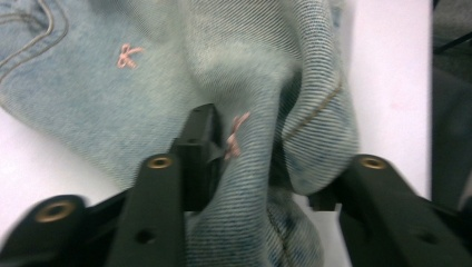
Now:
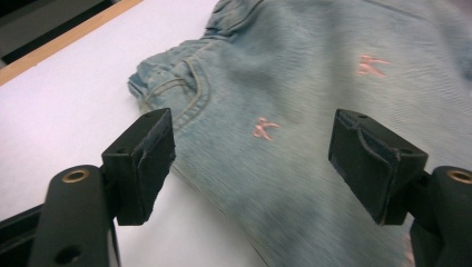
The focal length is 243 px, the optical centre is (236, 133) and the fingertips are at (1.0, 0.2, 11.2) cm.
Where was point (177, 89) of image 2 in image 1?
[17, 25]
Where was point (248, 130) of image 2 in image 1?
[112, 63]
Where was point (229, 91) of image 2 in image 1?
[93, 25]
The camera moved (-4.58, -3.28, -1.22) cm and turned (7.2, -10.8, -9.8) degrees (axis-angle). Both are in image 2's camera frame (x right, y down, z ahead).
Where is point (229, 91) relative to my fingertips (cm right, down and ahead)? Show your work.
In image 1: (93, 25)
Lens distortion: small
Without the rotation = (93, 25) rotated by (-7.2, 10.8, 9.8) degrees = (169, 50)
Shift in x = 169 - 229 = -60 px
Pixels from centre = 169 - 236 = -67 px
Depth = (focal length * move right - pixels from centre * move ahead) / shift = (243 * (-4.58) - (-67) * (-1.22)) / (-60) = (-1112.94 - 81.74) / (-60) = -1194.68 / (-60) = 19.9 cm
Right of the camera = (x - centre x) * depth / focal length = (229 - 236) * 19.9 / 243 = -0.6 cm
Down from the camera = (y - centre y) * depth / focal length = (91 - 133) * 19.9 / 243 = -3.4 cm
From the fingertips = (right, down, depth) - fingertips = (-0.6, -3.4, 19.9) - (1.0, 0.2, 11.2) = (-1.6, -3.6, 8.7) cm
Between the fingers? no
